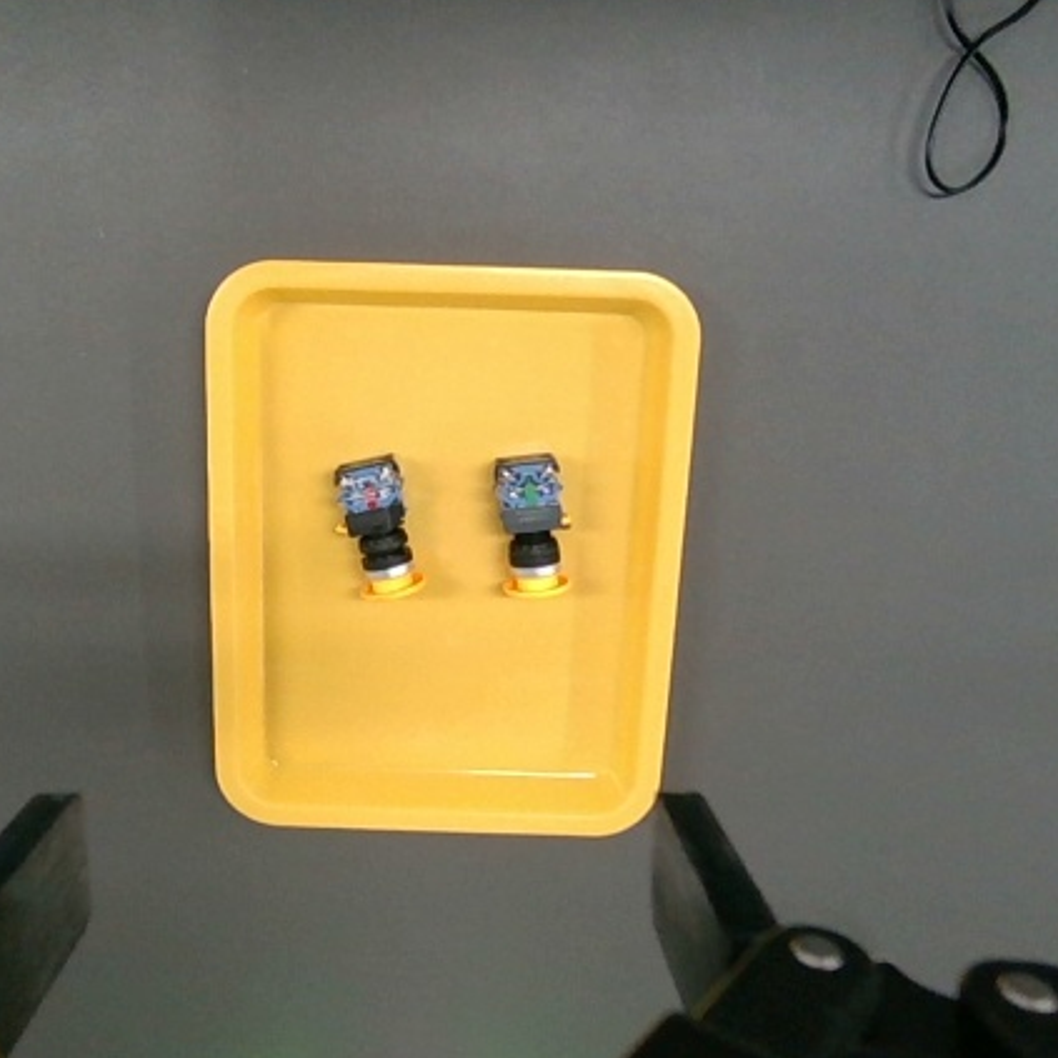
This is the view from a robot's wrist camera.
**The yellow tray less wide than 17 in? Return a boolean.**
true

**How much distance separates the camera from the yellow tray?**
23 in

